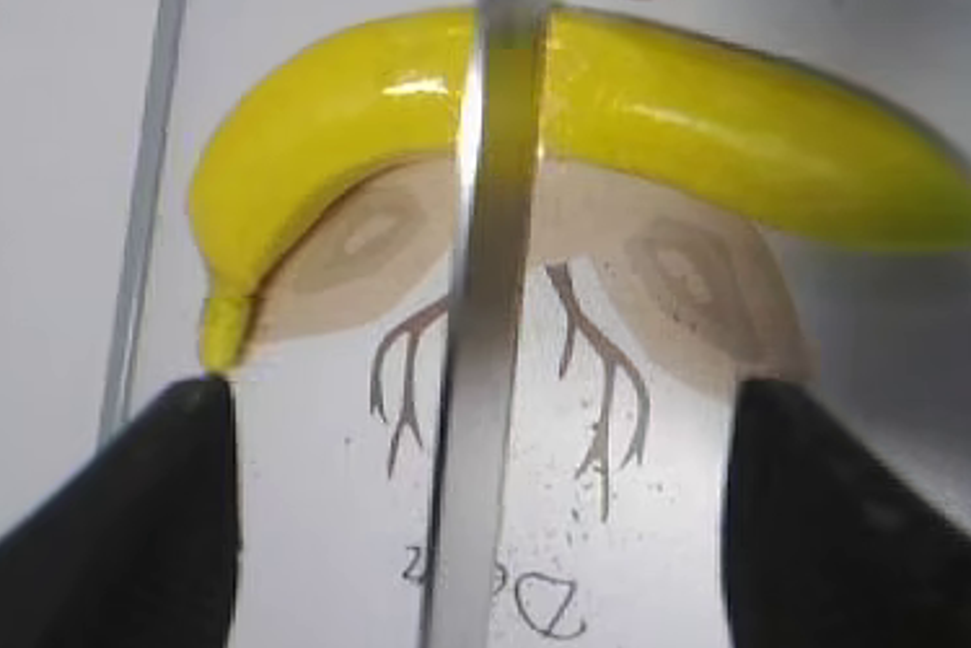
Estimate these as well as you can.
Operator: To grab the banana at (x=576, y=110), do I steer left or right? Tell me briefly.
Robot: Aligning the TCP with the banana at (x=576, y=110) requires a shift to the right.
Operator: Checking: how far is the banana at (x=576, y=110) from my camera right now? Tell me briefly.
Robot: The z-distance from the camera to the banana at (x=576, y=110) is 10.7 inches.
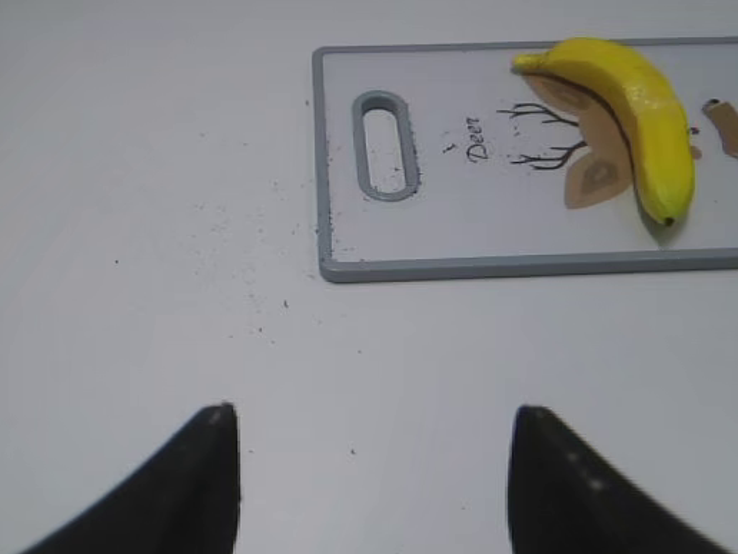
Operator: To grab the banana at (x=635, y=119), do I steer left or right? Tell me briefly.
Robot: Aligning the TCP with the banana at (x=635, y=119) requires a shift to the right.
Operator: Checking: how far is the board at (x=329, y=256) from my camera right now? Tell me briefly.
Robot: The z-distance from the camera to the board at (x=329, y=256) is 16.9 inches.
